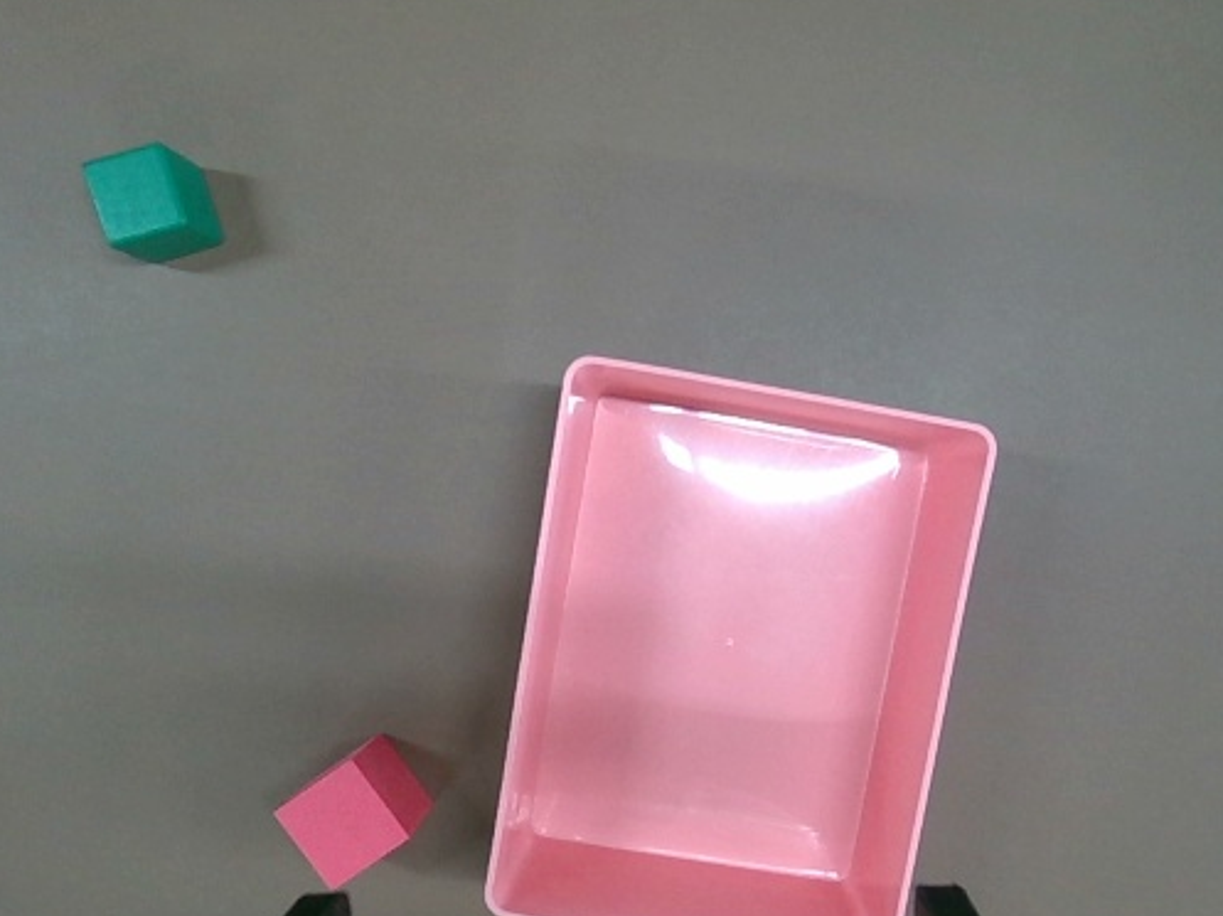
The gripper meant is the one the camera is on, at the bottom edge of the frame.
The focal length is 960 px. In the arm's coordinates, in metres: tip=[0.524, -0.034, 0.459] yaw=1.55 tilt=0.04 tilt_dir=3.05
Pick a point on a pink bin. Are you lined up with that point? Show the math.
Pink bin: at (778, 407)
Where the gripper would land: (672, 594)
Offset right in the picture ≈ 0.065 m
Offset up in the picture ≈ 0.115 m
Picture right, in the arm's axes = (cos(yaw), sin(yaw)) = (cos(1.55), sin(1.55)) = (0.021, 1.000)
Picture up, in the arm's axes = (-sin(yaw), cos(yaw)) = (-1.000, 0.021)
Move = offset right × picture right + offset up × picture up = 0.065 × (0.021, 1.000) + 0.115 × (-1.000, 0.021) = (-0.114, 0.067) m
Target = tip + move = (0.524, -0.034) + (-0.114, 0.067) = (0.410, 0.033) m
Length of the move = √((-0.114)² + 0.067²) = 0.132 m
Lined up (within 0.02 m)? 0.132 ≥ 0.02, so no
